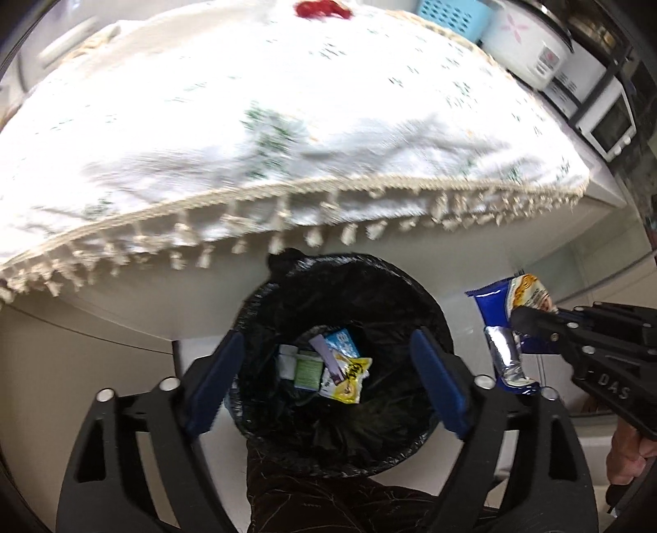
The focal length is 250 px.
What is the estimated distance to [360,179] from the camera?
0.14 meters

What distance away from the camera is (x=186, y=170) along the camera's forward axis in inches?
4.10

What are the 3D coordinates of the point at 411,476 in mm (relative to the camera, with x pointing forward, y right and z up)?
(653, 312, -753)

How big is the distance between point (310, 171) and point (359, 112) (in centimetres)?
4.1

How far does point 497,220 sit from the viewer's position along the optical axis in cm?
26.9

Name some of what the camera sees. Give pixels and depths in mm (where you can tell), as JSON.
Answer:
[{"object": "rice cooker", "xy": [529, 41]}, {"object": "dark trouser leg", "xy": [320, 492]}, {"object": "black bag", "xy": [267, 299], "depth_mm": 285}, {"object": "toaster oven", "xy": [607, 119]}, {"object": "blue basket", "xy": [451, 16]}, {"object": "blue snack wrapper", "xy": [492, 303], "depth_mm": 138}]

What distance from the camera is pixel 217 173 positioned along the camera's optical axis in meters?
0.11

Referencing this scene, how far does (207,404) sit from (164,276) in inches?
9.96

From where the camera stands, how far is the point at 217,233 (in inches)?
6.45

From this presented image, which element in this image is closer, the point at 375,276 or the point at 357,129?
the point at 357,129

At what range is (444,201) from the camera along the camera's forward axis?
18.3 centimetres

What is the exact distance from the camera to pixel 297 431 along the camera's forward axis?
27.6cm

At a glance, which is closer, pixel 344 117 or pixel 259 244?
pixel 344 117

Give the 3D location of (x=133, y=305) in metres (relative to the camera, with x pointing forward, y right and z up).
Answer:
(0.331, -0.323, -0.059)

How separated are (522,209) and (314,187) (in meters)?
0.26

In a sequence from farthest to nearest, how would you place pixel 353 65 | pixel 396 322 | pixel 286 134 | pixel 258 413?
pixel 396 322 → pixel 258 413 → pixel 353 65 → pixel 286 134

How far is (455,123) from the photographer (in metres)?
0.12

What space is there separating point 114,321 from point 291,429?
429 millimetres
